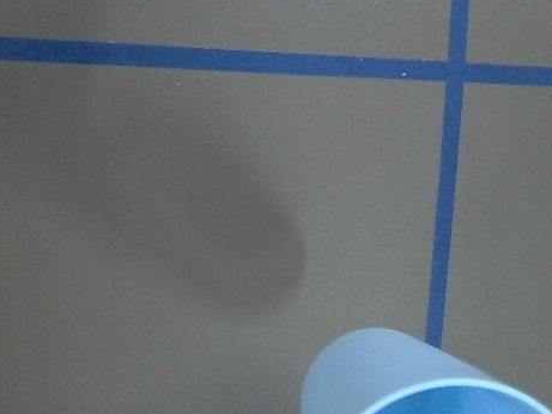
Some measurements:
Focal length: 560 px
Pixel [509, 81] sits 11.5 in from the camera.
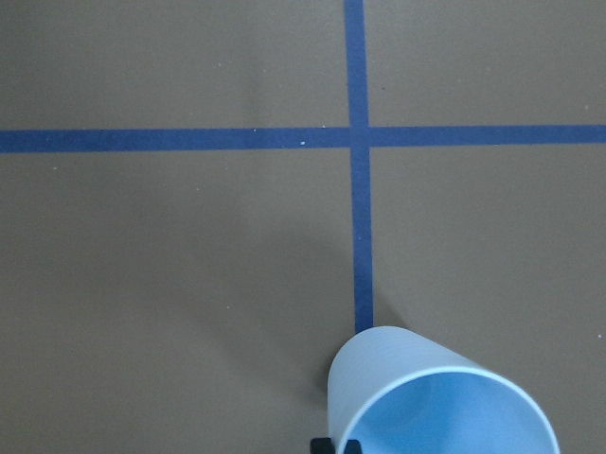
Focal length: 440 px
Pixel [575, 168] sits 9.4 in from the camera.
